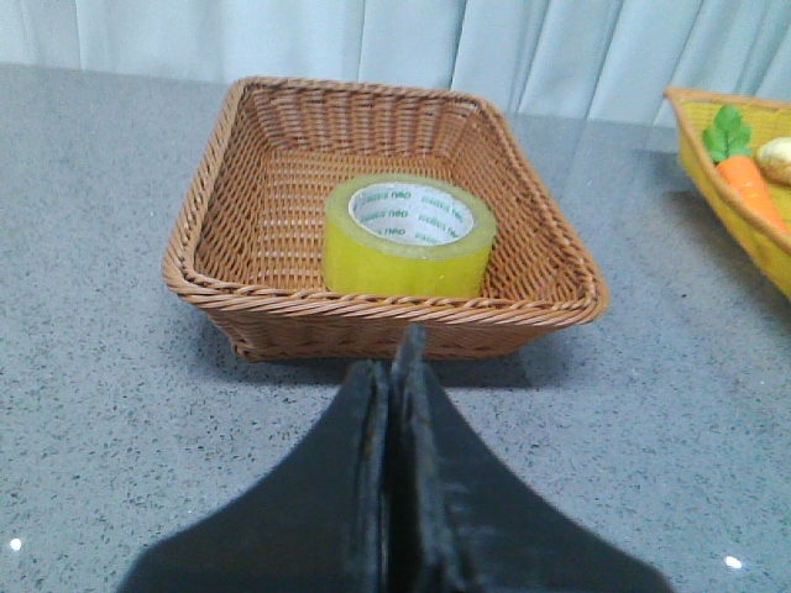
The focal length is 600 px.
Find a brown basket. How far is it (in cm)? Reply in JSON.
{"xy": [289, 138], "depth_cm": 56.8}
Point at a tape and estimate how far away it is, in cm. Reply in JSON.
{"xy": [386, 246], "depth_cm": 34.8}
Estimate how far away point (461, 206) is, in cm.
40.3
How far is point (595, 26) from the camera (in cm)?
73.7
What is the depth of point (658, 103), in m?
0.796
